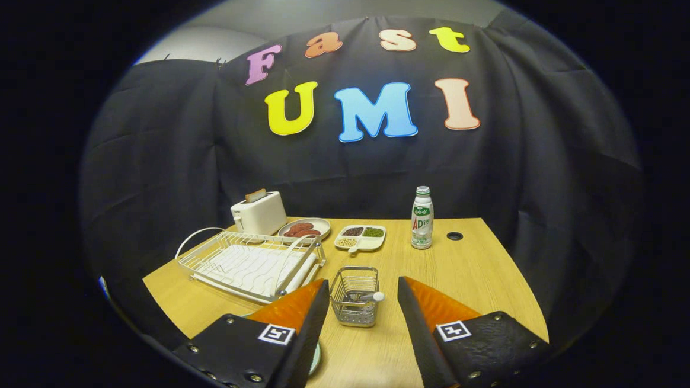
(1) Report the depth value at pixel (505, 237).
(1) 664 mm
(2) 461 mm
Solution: (1)
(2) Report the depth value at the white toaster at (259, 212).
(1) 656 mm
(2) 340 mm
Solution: (1)
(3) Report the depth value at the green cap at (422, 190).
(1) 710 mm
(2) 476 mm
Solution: (2)
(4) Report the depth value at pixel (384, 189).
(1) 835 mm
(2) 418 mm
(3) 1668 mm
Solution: (1)
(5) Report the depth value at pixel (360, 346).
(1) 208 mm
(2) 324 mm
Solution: (1)
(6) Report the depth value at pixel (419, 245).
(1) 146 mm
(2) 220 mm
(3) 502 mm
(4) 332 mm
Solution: (3)
